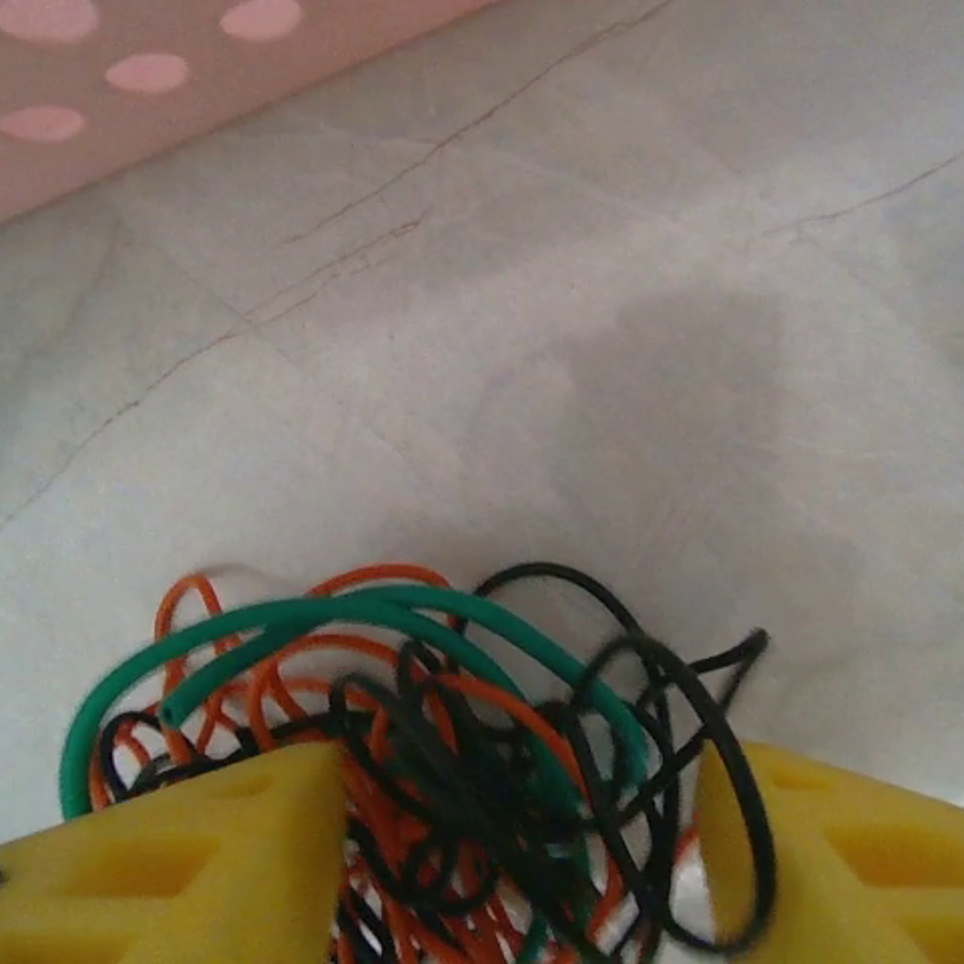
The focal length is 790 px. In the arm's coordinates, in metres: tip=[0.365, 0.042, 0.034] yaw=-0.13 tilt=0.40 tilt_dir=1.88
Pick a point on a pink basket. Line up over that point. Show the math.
Pink basket: pixel (9, 101)
Going straight down, the gripper lands at: (519, 782)
Error right in the image: about -0.052 m
Error up in the image: about 0.076 m
Image right, in the arm's axes = (cos(yaw), sin(yaw)) = (cos(-0.13), sin(-0.13)) = (0.992, -0.130)
Image up, in the arm's axes = (-sin(yaw), cos(yaw)) = (0.130, 0.992)
Move = error right * image right + error up * image up = -0.052 * (0.992, -0.130) + 0.076 * (0.130, 0.992) = (-0.042, 0.082) m
Target = tip + move = (0.365, 0.042) + (-0.042, 0.082) = (0.323, 0.124) m
Distance to move = sqrt((-0.042)^2 + 0.082^2) = 0.092 m
Lined up already (within 0.02 m)? 0.092 >= 0.02, so no
